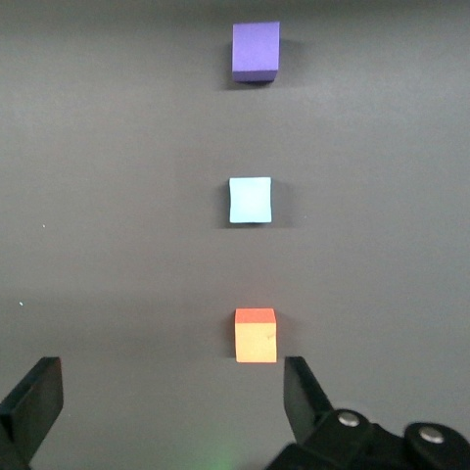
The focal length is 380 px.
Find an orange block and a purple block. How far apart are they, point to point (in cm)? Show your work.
Orange block: pixel (257, 325), depth ~ 55.8 cm
Purple block: pixel (257, 39), depth ~ 49.7 cm
Gap in the image plane ~ 39.1 cm
Depth gap = 55.8 - 49.7 = 6.1 cm
Distance = sqrt(gap in the image plane**2 + depth gap**2) = sqrt(39.1**2 + 6.1**2) = 39.6 cm
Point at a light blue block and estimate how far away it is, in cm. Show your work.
Pixel: (250, 208)
Opposite edges: (250, 177), (251, 222)
Apparent size = sqrt((251 - 250)**2 + (222 - 177)**2) = 45 px
True size ~ 6.4 cm
Depth = focal length * true size / apparent size = 380 * 6.4 / 45 = 54.0 cm
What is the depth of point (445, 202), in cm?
55.1
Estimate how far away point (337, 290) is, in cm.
59.3
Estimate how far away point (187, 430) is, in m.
0.669
